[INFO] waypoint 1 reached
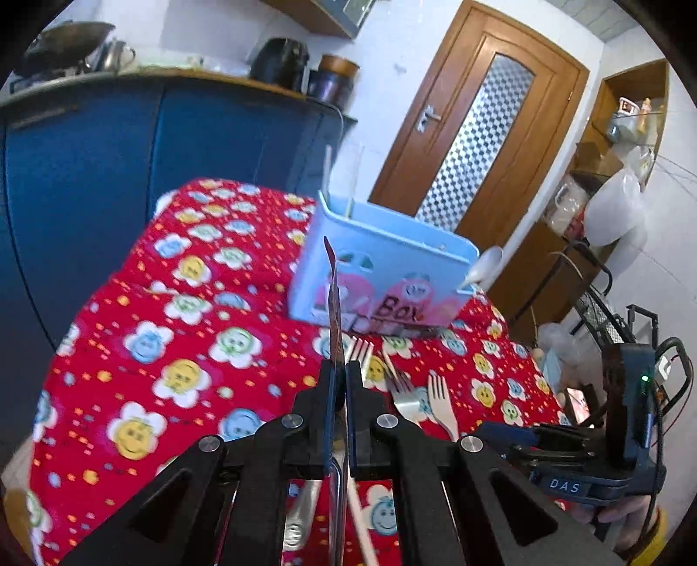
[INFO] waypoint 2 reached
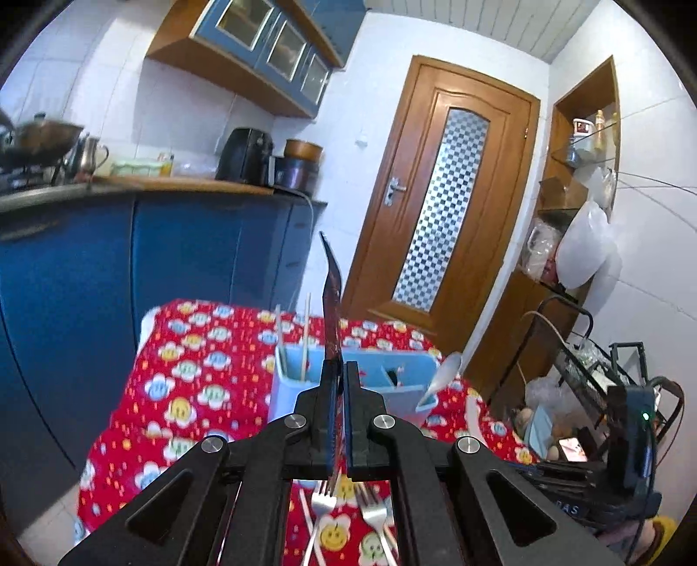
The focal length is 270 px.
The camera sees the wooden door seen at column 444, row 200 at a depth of 1411mm.
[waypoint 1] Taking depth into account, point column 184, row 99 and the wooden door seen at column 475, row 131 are 1411mm apart.
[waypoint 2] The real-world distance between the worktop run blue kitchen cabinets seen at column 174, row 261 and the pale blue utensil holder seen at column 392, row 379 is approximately 678mm.
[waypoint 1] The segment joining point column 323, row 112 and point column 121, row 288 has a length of 1202mm.
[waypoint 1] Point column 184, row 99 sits 422mm from the camera.
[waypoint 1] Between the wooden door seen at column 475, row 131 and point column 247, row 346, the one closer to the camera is point column 247, row 346.
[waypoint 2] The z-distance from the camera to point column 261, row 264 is 1184mm.
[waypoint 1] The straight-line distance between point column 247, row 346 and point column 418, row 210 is 1516mm.
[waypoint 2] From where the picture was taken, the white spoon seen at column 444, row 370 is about 312mm away.
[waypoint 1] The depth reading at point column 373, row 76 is 1167mm.
